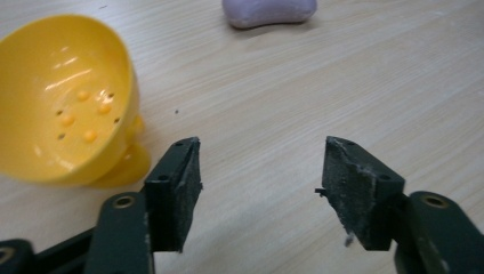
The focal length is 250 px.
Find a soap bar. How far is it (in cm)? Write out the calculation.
Pixel: (249, 14)
Endpoints: (225, 14), (312, 14)
Size in the image = 312 - 225 = 87 px
Actual size ≈ 9.9 cm
Depth = focal length * actual size / size in the image = 250 * 9.9 / 87 = 28.4 cm
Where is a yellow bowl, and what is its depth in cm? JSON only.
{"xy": [81, 121], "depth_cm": 15.0}
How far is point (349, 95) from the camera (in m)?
0.223
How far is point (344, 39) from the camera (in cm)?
28.6
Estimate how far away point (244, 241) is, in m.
0.138
